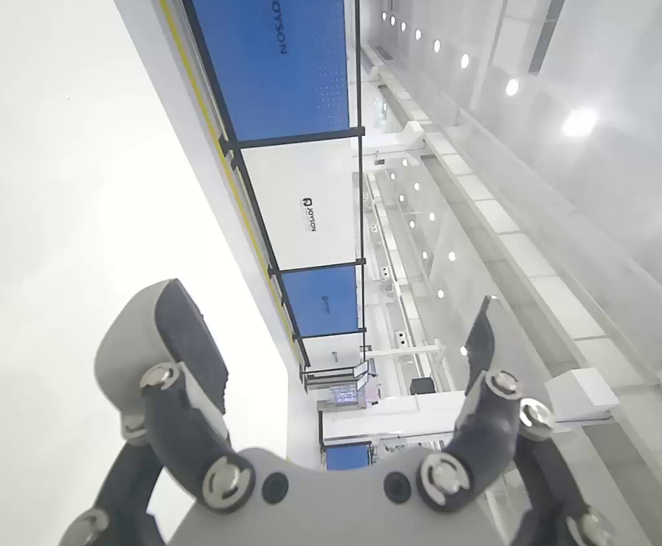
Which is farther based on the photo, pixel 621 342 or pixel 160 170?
pixel 621 342

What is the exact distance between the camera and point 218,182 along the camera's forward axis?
177.5cm

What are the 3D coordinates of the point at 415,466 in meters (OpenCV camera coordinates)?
(0.018, 0.041, 0.060)

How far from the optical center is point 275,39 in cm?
155.4

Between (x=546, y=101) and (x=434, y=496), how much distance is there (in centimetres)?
494.6

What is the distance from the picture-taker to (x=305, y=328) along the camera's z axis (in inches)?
113.40

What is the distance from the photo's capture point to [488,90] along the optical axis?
4.433m

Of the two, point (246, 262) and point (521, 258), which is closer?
point (246, 262)

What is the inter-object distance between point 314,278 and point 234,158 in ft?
3.726

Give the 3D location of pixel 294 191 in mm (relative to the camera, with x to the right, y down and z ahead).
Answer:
(-260, -591, 2066)

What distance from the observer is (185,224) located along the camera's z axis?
38.2cm

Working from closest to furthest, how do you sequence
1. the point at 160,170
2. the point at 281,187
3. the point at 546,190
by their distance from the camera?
the point at 160,170, the point at 281,187, the point at 546,190

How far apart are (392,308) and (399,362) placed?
3.714ft

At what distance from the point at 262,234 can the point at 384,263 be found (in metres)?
4.020

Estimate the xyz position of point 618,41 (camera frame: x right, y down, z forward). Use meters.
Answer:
(2.805, -2.276, 2.749)

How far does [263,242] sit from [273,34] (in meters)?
1.309

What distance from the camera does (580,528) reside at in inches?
2.47

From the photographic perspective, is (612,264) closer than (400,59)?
Yes

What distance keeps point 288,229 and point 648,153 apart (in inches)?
137.83

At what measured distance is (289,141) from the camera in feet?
6.121

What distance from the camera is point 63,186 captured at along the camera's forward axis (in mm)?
207

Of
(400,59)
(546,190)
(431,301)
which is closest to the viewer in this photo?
(546,190)

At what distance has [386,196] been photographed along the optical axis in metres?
6.451
